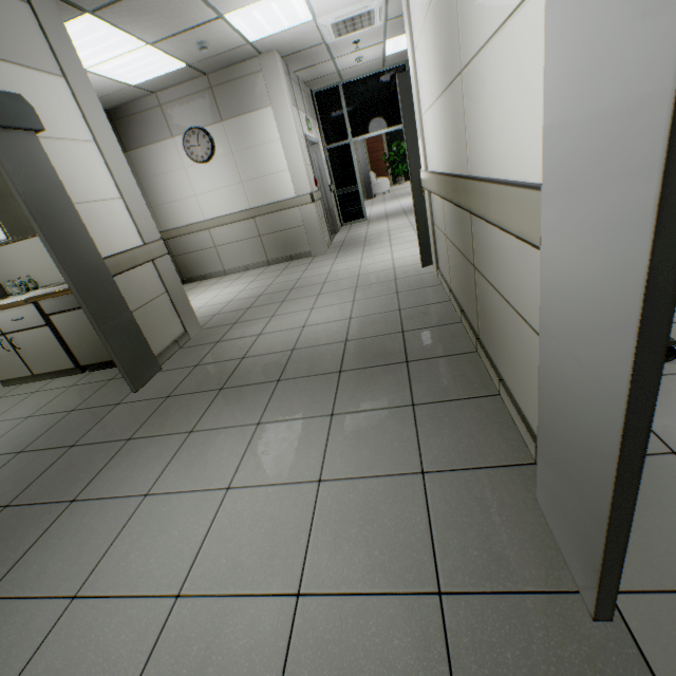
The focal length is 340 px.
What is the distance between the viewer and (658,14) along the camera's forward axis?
440 millimetres

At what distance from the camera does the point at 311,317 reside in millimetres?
3734

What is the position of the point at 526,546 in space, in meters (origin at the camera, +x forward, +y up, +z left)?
(1.19, -0.73, -0.66)

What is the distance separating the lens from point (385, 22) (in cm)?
548

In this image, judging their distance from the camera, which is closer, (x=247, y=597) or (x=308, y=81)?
(x=247, y=597)

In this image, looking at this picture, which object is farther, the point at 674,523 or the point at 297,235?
the point at 297,235

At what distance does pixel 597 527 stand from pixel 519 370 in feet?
2.61

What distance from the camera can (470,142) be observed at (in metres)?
1.72

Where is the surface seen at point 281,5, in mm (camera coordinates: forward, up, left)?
(4137, 4066, 692)

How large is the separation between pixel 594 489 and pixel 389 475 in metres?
0.90

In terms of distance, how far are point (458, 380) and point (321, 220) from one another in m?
5.68

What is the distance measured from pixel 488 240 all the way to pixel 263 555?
5.81 feet

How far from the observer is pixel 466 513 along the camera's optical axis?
1.35 metres

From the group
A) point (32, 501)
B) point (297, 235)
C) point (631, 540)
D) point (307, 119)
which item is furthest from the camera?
point (307, 119)

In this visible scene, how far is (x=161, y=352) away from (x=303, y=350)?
1.64m

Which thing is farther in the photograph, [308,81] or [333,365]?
[308,81]

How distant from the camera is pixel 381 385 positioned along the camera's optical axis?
2.27m

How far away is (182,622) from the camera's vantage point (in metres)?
1.24

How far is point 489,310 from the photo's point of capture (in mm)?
1904

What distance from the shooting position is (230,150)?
613 cm

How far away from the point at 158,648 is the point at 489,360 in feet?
6.61

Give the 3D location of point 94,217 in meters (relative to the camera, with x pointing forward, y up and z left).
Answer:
(3.02, 1.08, 2.18)

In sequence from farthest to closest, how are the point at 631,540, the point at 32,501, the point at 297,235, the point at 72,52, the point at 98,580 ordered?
the point at 297,235 → the point at 72,52 → the point at 32,501 → the point at 98,580 → the point at 631,540
